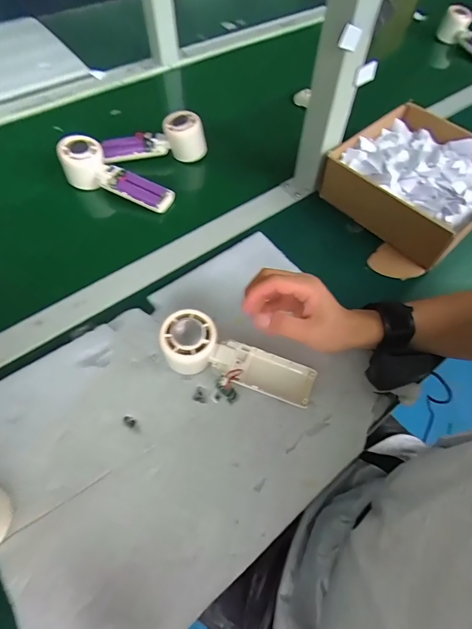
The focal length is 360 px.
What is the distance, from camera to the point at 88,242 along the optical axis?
0.58 m

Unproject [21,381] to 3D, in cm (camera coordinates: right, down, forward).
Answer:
(-22.2, 6.9, 38.2)

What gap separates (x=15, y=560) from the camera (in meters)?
0.31

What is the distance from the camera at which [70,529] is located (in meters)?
0.32

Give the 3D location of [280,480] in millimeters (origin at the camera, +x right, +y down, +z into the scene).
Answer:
(43, 156, 341)

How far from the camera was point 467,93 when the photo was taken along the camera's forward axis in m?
0.70

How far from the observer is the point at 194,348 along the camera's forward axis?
354 mm

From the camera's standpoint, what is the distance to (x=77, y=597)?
0.30 metres

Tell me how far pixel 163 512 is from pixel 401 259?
0.41 meters

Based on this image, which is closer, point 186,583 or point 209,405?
point 186,583

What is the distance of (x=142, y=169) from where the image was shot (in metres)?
0.58

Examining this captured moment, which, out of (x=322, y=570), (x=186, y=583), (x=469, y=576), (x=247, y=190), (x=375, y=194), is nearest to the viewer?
(x=469, y=576)

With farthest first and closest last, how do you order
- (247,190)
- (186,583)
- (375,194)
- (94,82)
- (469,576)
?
(94,82)
(247,190)
(375,194)
(186,583)
(469,576)

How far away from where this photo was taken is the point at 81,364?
39.5 centimetres

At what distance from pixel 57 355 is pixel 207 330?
0.563 ft

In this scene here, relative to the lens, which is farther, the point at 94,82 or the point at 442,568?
the point at 94,82

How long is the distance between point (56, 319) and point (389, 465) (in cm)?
45.0

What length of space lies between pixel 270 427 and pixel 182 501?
4.15 inches

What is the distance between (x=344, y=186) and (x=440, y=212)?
0.13m

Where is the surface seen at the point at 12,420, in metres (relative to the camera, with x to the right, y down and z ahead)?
(-0.219, 0.103, 0.364)

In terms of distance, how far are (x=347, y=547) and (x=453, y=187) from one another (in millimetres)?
457

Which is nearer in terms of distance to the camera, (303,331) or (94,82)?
(303,331)

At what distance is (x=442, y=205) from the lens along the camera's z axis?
17.97 inches
